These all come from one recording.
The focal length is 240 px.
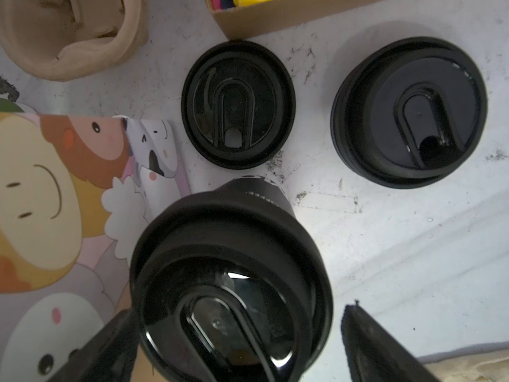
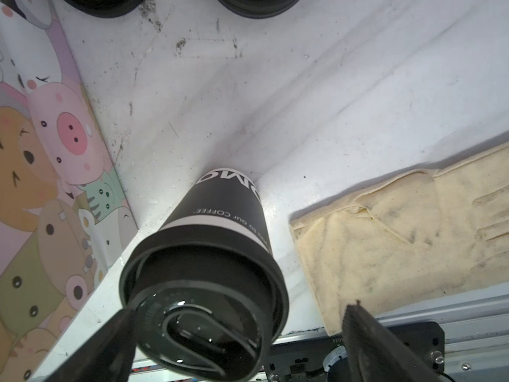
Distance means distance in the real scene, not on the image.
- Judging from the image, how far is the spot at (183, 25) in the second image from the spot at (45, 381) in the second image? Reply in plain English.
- The distance is about 8.0 in.
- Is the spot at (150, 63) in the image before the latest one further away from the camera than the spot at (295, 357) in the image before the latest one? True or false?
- True.
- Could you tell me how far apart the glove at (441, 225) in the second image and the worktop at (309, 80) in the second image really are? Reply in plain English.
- approx 6.7 in
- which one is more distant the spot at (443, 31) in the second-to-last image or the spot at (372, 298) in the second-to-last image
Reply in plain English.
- The spot at (372, 298) in the second-to-last image, it's more distant.
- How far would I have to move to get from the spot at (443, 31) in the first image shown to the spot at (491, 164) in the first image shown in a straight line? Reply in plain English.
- Best guess: 3.7 in.
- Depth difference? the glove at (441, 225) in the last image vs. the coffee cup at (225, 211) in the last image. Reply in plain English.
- 4.3 in more distance.
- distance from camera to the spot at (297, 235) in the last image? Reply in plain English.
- Depth: 9.3 in.
